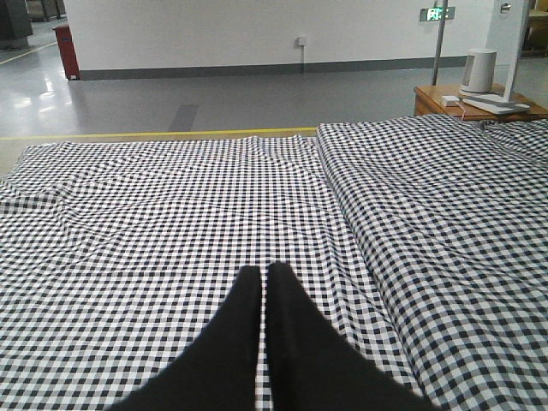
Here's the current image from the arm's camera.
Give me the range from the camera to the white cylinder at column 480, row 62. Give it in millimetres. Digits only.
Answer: 1866
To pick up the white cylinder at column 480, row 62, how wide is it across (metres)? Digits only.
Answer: 0.119
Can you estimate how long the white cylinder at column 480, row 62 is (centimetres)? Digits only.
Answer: 18.5
